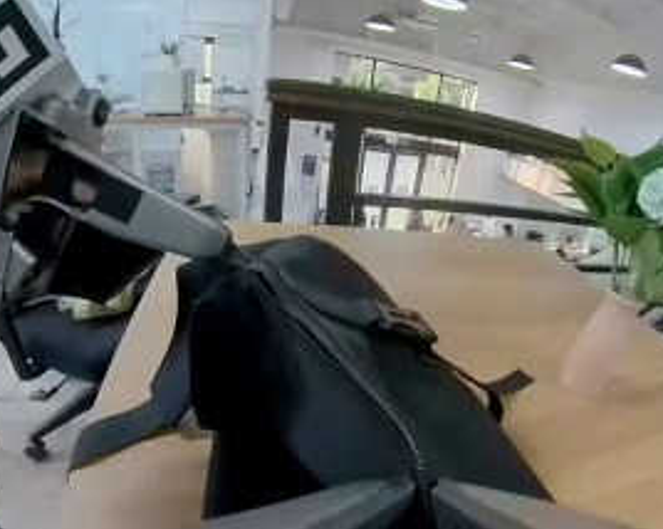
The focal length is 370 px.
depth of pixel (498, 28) 5056 mm
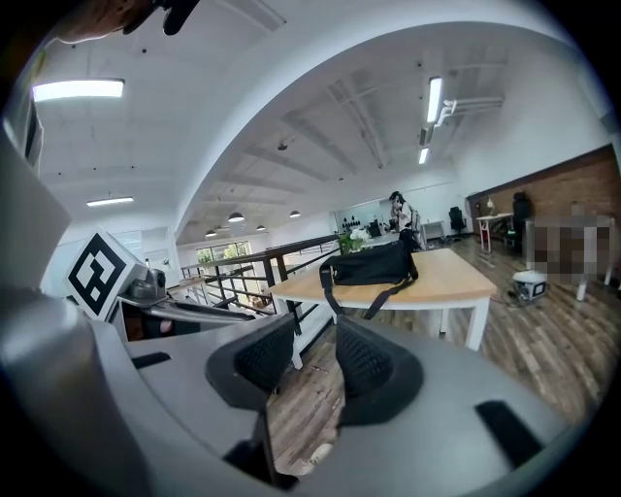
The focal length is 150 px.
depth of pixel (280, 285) 1009 mm
